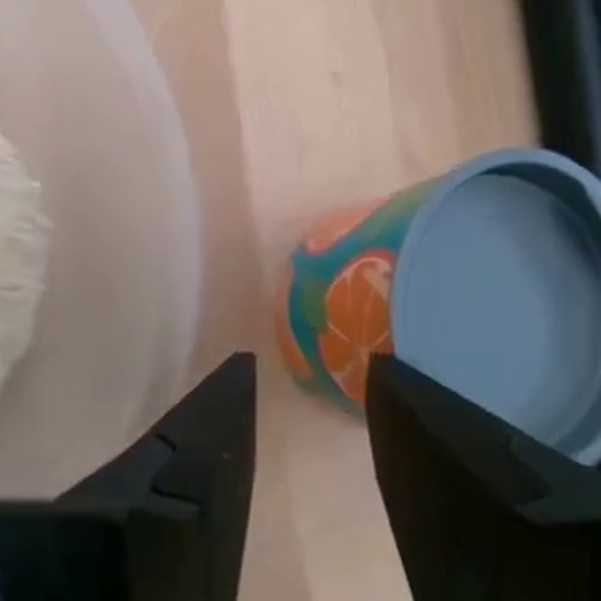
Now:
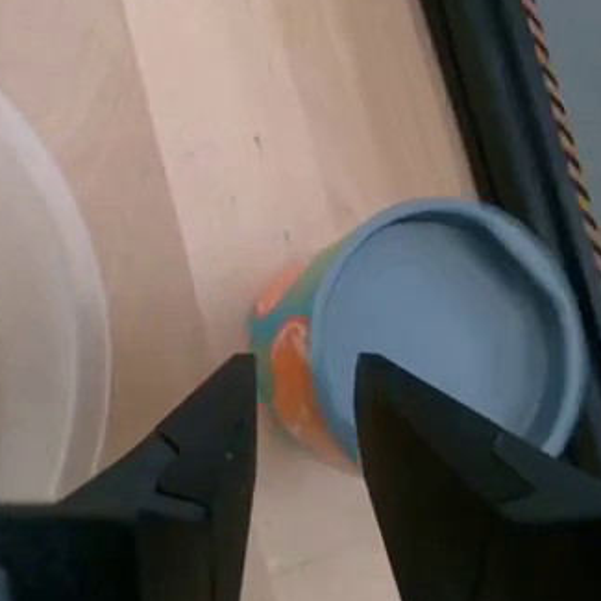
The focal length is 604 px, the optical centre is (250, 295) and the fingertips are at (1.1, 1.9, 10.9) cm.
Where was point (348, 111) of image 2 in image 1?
[428, 59]
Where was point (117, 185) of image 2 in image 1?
[184, 105]
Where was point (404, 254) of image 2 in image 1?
[484, 206]
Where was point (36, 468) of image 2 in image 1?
[92, 399]
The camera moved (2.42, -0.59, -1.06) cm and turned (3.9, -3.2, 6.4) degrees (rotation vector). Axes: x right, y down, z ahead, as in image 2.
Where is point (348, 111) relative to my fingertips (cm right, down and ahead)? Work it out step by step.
Match in image 1: (428, 59)
Lens distortion: small
Corrected for the turn = (428, 59) rotated by (-3.9, 3.2, -6.4) degrees = (435, 82)
Parallax in x = 435 - 348 = 87 px
Pixels from centre = 435 - 250 = 185 px
Depth = (focal length * move right - pixels from centre * move ahead) / parallax = (604 * 2.42 - 185 * (-1.06)) / 87 = (1461.68 - (-196.1)) / 87 = 1657.78 / 87 = 19.1 cm
Right of the camera = (x - centre x) * depth / focal length = (348 - 250) * 19.1 / 604 = 3.1 cm
Down from the camera = (y - centre y) * depth / focal length = (111 - 295) * 19.1 / 604 = -5.8 cm
Offset = (right, down, depth) - fingertips = (3.1, -5.8, 19.1) - (1.1, 1.9, 10.9) = (2.0, -7.7, 8.2) cm
Between the fingers? no
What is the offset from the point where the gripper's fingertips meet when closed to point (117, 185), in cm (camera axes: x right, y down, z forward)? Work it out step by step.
Match in image 1: (184, 105)
Lens distortion: small
Corrected for the turn = (184, 105) rotated by (-3.9, 3.2, -6.4) degrees = (201, 157)
Parallax in x = 201 - 117 = 84 px
Pixels from centre = 201 - 250 = -49 px
Depth = (focal length * move right - pixels from centre * move ahead) / parallax = (604 * 2.42 - (-49) * (-1.06)) / 84 = (1461.68 - 51.94) / 84 = 1409.74 / 84 = 16.8 cm
Right of the camera = (x - centre x) * depth / focal length = (117 - 250) * 16.8 / 604 = -3.7 cm
Down from the camera = (y - centre y) * depth / focal length = (185 - 295) * 16.8 / 604 = -3.1 cm
Offset = (right, down, depth) - fingertips = (-3.7, -3.1, 16.8) - (1.1, 1.9, 10.9) = (-4.8, -5.0, 5.9) cm
Between the fingers? no
